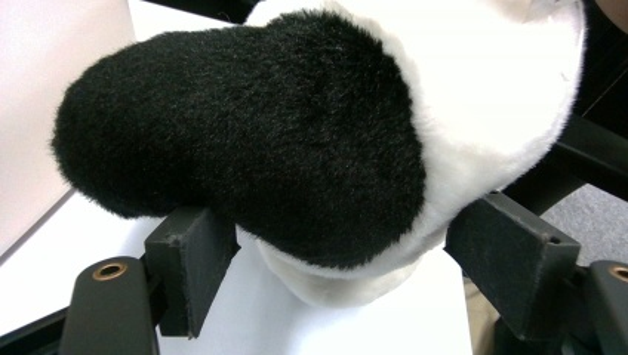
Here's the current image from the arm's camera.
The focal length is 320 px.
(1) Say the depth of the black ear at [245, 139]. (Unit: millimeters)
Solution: I'd say 68mm.
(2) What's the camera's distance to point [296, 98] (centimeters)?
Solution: Its depth is about 6.8cm.
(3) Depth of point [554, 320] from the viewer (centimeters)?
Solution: That's 6.9cm.
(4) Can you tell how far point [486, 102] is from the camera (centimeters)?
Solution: Estimated at 8.3cm.
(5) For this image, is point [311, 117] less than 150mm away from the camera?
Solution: Yes.
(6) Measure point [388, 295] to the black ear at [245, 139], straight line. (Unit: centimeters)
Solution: Estimated: 21.4cm.
